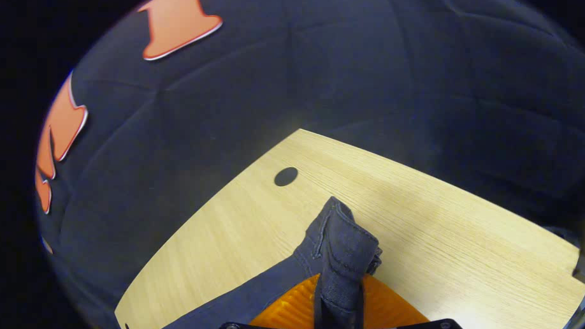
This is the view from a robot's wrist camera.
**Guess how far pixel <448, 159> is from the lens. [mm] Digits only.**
630

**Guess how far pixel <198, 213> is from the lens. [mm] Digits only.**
473

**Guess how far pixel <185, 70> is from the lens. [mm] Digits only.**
333

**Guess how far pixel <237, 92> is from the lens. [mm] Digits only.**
428

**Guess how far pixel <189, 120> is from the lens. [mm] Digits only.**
394

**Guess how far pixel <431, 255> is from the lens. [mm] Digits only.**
176

